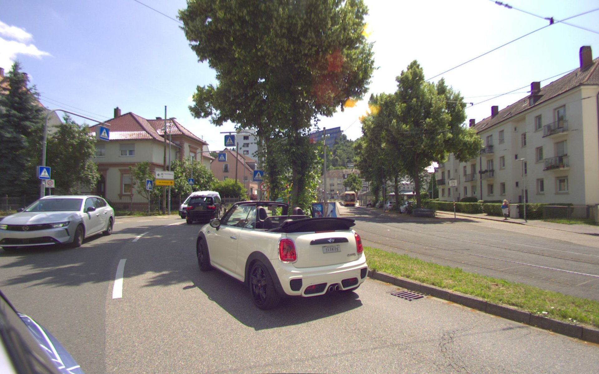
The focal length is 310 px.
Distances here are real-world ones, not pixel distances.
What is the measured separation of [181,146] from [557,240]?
34140 mm

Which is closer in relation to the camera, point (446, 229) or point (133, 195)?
point (446, 229)

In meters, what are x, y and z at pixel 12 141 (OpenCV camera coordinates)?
(-26.71, -4.03, 29.39)

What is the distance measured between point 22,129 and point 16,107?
1989 millimetres

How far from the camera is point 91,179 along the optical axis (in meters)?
27.1

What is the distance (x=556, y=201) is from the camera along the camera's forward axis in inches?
1050

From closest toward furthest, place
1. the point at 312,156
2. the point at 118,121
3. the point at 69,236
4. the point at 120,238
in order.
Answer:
the point at 69,236
the point at 120,238
the point at 312,156
the point at 118,121

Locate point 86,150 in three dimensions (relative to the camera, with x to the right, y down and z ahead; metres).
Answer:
(-17.64, -2.94, 26.33)

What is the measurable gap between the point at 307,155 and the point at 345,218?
343 inches

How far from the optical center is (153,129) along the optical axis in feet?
123

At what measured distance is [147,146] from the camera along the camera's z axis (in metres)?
31.6

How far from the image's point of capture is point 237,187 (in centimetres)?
4814

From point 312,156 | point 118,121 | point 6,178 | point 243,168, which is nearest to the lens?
point 312,156

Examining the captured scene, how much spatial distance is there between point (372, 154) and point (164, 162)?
26.4 metres

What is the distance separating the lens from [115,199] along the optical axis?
3184 centimetres

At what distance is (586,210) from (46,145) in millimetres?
42864

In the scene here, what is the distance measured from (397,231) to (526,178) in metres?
25.2

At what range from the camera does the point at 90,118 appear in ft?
59.8

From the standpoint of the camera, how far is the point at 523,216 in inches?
980

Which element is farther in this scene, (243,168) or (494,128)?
(243,168)

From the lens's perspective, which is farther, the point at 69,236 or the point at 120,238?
the point at 120,238

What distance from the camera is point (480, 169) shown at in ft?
126

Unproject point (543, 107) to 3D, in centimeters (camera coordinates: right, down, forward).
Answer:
(2256, -688, 2823)
